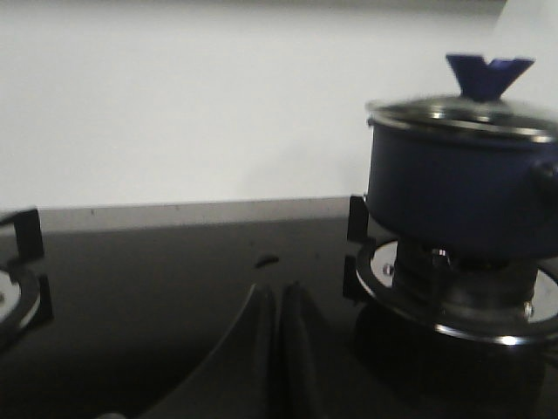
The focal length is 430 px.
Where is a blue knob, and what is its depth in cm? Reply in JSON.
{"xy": [486, 77], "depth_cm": 30.7}
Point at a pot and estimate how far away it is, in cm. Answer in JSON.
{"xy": [452, 188], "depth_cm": 28.4}
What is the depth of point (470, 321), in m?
0.309
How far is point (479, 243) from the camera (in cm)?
28.6
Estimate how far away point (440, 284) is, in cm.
32.7
